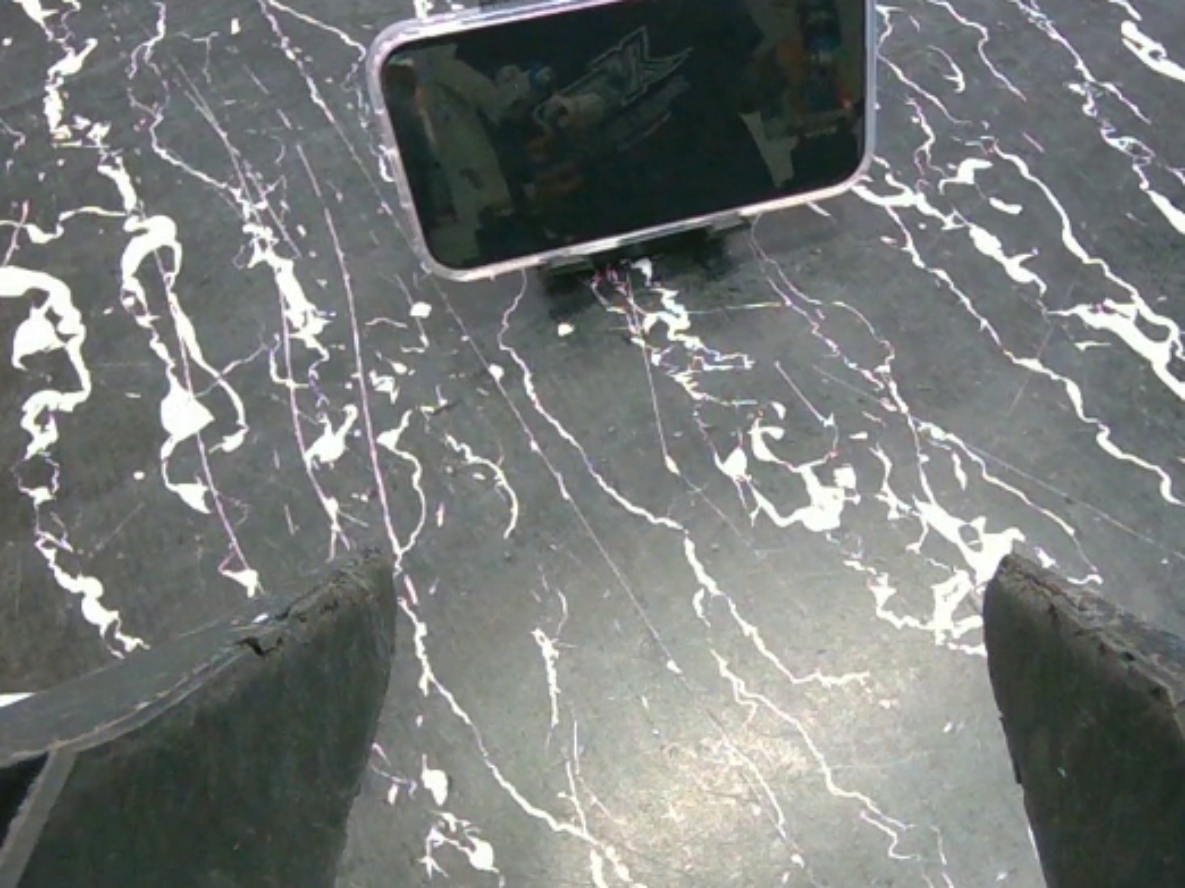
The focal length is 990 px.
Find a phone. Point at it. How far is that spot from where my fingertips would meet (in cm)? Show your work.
Where the fingertips would meet: pixel (688, 574), depth: about 14.9 cm
Phone: pixel (632, 112), depth: about 29.1 cm
Ahead = object depth - fingertip depth = 29.1 - 14.9 = 14.2 cm
Right of the fingertips: about -1.9 cm
Down from the fingertips: about -12.0 cm
Straight-line distance = sqrt(ahead^2 + right^2 + down^2) = sqrt(14.2^2 + (-1.9)^2 + (-12.0)^2) = 18.7 cm
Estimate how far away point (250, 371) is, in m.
0.314
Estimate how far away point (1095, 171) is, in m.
0.366
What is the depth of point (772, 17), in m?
0.288
